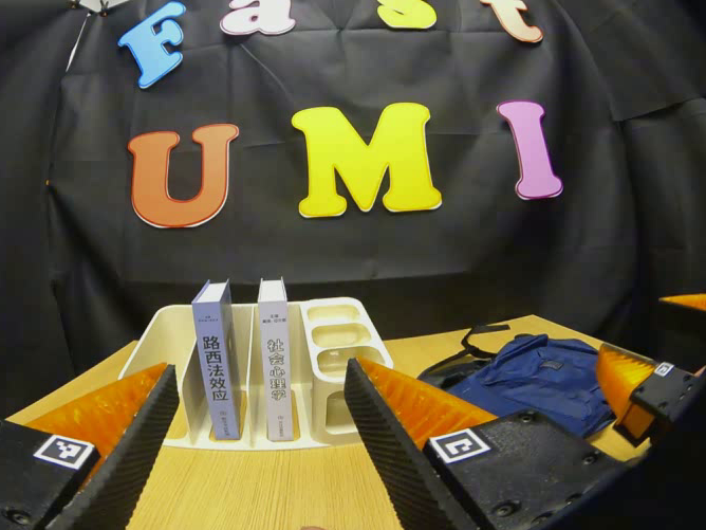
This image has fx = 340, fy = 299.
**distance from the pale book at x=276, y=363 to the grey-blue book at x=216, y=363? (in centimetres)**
7.0 cm

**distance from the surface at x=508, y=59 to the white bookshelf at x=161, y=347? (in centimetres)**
114.8 cm

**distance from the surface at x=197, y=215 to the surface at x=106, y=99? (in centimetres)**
49.8 cm

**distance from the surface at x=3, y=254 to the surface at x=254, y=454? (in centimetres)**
76.8 cm

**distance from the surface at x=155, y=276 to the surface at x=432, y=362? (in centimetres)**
67.8 cm

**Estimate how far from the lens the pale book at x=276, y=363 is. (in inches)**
14.4 in

